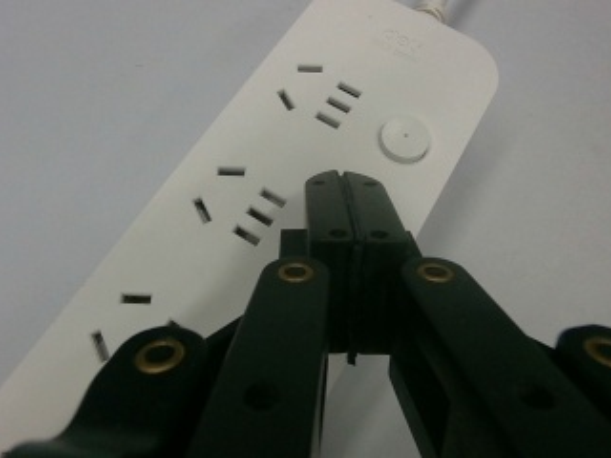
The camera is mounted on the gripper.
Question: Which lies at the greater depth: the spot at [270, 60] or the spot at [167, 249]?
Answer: the spot at [270, 60]

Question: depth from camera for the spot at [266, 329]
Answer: 6 centimeters

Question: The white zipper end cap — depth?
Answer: white zipper end cap not visible

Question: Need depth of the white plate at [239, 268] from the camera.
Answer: no white plate visible

